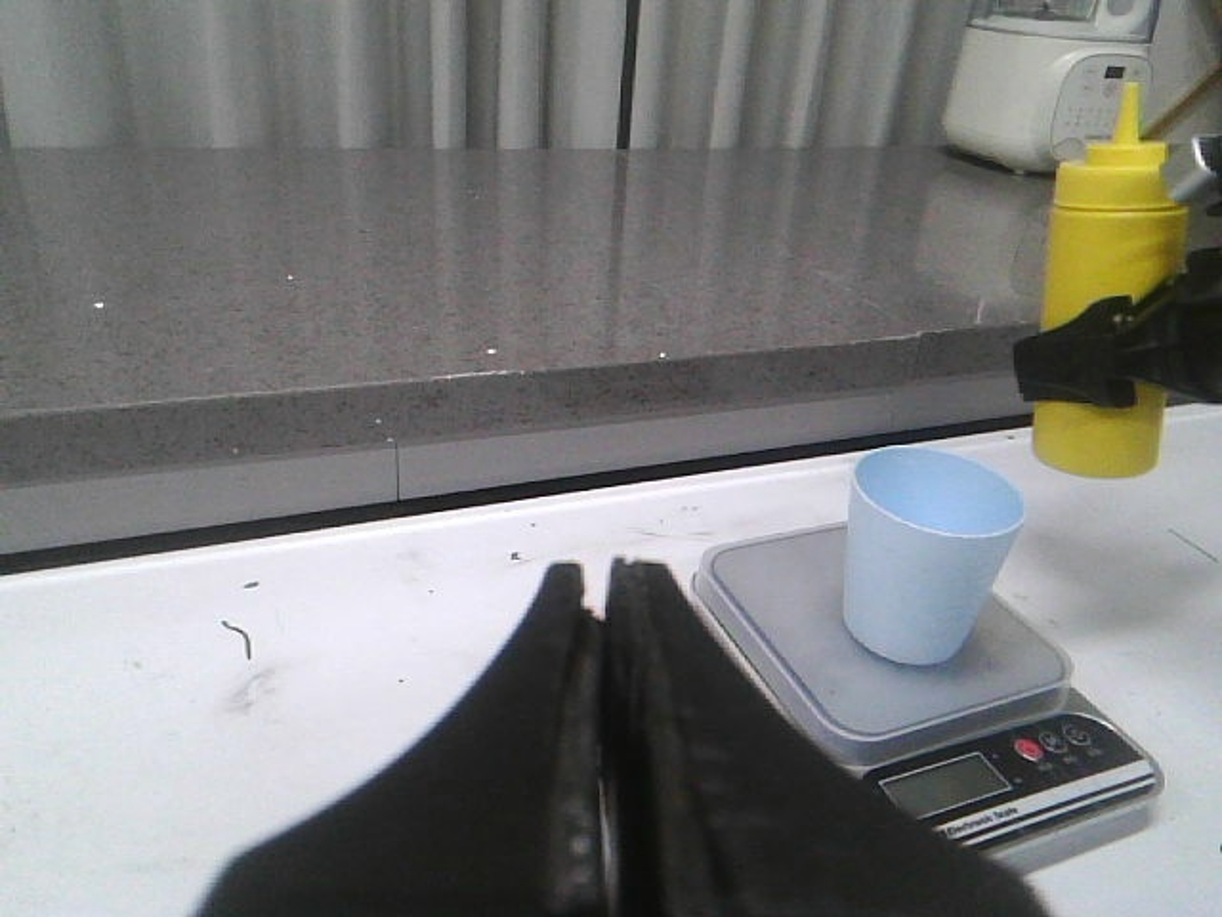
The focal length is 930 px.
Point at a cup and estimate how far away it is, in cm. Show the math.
Position in the image: (919, 507)
Edge pixels: (914, 664), (944, 452)
Span in pixels = sqrt((944 - 914)^2 + (664 - 452)^2) = 214 px
True span ≈ 10.1 cm
Depth = focal length * true span / span in pixels = 930 * 10.1 / 214 = 43.9 cm
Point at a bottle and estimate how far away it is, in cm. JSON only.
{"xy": [1117, 234], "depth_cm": 45.9}
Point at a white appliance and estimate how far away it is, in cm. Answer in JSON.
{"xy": [1045, 65], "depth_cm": 113.6}
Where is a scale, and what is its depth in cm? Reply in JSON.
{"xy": [982, 744], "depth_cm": 42.1}
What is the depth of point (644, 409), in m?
0.617
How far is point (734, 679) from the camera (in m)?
0.089
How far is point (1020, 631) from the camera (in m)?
0.472
